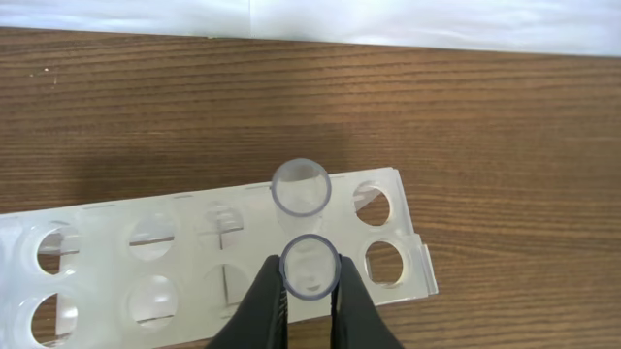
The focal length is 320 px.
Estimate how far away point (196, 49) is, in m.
0.249
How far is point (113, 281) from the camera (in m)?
0.114
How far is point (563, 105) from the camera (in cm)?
28.0
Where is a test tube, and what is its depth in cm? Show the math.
Pixel: (301, 180)
Edge pixels: (275, 201), (331, 190)
Apparent size = √((331 − 275)² + (201 − 190)²) = 57 px
Physical size ≈ 2.3 cm
Distance from the camera = focal length × physical size ÷ apparent size = 320 × 2.3 ÷ 57 = 12.9 cm
